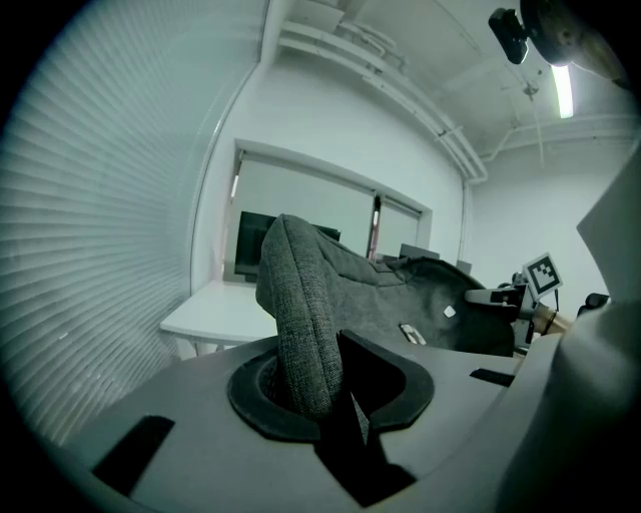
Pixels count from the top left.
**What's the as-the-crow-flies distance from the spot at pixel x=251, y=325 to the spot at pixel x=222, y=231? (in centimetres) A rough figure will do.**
The spot at pixel x=222, y=231 lies at a distance from the spot at pixel x=251, y=325 of about 83 cm.

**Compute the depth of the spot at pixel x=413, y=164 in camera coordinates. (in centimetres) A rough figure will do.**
The range from the camera to the spot at pixel x=413, y=164 is 143 cm.

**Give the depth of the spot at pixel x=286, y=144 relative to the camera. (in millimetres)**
The camera sees the spot at pixel x=286, y=144 at a depth of 956 mm.

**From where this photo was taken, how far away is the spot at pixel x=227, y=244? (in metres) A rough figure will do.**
The spot at pixel x=227, y=244 is at a depth of 1.04 m.

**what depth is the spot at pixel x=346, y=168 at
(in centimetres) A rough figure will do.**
The distance between the lens and the spot at pixel x=346, y=168 is 114 cm.

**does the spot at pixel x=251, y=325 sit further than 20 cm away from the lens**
yep

